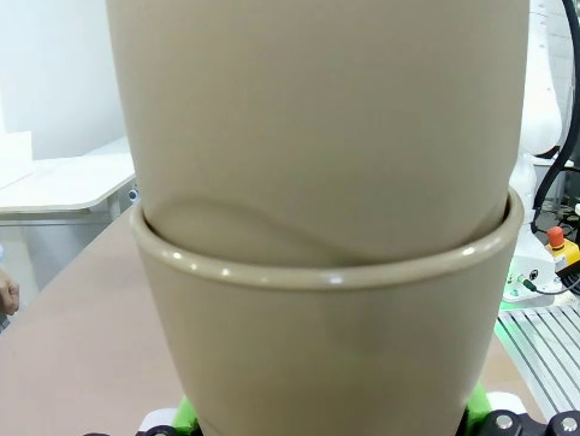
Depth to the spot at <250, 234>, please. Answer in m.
Roughly 0.065 m
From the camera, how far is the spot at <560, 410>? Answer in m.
Roughly 0.498 m
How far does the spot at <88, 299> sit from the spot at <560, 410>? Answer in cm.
Roughly 68.2 cm
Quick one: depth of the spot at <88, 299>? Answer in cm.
Roughly 54.0 cm
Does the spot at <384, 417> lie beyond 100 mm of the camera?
No
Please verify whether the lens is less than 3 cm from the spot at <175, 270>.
No
